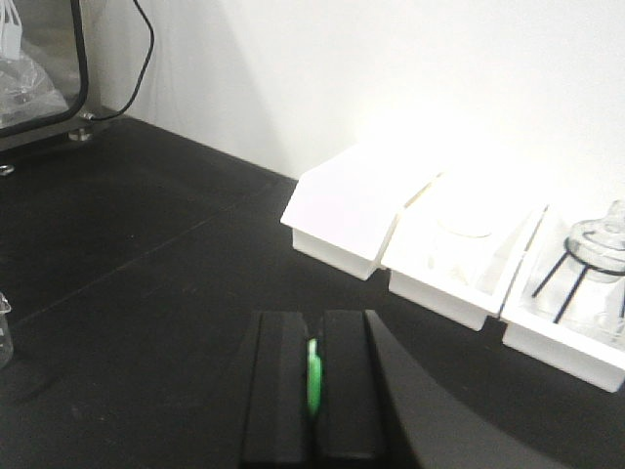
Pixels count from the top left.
The spot at pixel column 452, row 74 lies at roughly 73.1 cm from the camera.
A straight line from the spot at pixel column 222, row 298 to the spot at pixel column 69, row 157 would be 50.6 cm long.
Measured from the camera, the spot at pixel column 190, row 134 is 106.7 cm away.
